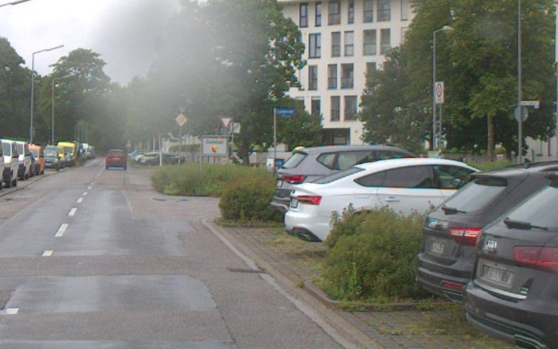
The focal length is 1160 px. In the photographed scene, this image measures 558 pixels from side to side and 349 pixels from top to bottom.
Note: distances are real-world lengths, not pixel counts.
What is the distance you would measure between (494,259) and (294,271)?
6.87m

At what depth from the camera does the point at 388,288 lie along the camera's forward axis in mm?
12472

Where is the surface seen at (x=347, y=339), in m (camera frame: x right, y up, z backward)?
(0.57, -1.33, -9.99)

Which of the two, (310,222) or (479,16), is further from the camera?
(479,16)

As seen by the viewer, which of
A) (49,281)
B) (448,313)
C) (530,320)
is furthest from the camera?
(49,281)

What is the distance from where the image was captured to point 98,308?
11203mm

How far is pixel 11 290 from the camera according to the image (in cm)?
1248

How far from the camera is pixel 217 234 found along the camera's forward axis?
2170 cm

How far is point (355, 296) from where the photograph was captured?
40.8 ft

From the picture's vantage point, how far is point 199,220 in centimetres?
2532

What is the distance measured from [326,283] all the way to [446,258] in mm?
2861

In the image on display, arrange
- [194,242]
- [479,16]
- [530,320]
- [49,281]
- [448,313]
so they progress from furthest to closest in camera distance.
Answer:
[479,16], [194,242], [49,281], [448,313], [530,320]

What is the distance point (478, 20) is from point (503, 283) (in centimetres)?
7296

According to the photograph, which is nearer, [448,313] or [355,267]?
[448,313]

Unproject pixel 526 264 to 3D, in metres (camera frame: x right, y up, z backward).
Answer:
(1.64, -0.57, -8.05)

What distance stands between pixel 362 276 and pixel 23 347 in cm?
449

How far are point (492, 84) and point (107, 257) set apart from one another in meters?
64.9

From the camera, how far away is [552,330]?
25.0 feet

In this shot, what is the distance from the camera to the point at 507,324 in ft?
26.5

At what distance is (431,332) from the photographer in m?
10.3

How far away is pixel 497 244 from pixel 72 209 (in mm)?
20838

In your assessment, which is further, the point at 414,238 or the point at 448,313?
the point at 414,238

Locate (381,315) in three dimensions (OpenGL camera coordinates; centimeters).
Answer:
(97, -129, -1142)
